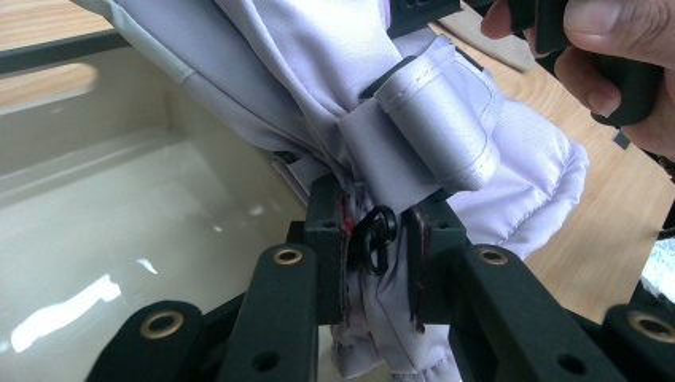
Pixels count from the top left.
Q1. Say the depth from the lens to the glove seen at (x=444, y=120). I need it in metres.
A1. ~0.081 metres.

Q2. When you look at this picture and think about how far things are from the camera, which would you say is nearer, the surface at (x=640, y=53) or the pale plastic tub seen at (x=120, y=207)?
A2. The surface at (x=640, y=53).

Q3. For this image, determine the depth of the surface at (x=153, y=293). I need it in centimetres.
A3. ~22.6 centimetres.

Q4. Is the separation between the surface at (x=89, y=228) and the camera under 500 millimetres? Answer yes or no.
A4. Yes.

